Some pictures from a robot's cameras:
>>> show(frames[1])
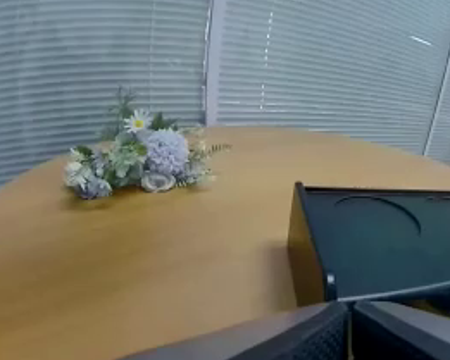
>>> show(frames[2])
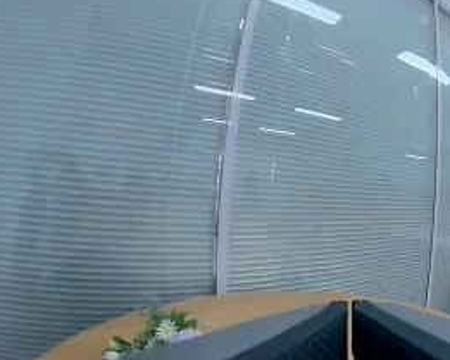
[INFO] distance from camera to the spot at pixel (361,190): 919 mm
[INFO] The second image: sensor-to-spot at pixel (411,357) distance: 55 mm
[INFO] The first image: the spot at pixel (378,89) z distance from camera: 836 mm
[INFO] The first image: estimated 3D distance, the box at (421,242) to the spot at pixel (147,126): 328 mm
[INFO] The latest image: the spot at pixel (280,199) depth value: 863 mm
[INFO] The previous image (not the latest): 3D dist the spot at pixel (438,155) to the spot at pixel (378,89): 677 mm
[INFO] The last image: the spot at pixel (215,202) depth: 831 mm
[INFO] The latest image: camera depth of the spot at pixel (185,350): 79 mm
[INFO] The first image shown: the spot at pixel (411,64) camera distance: 814 mm
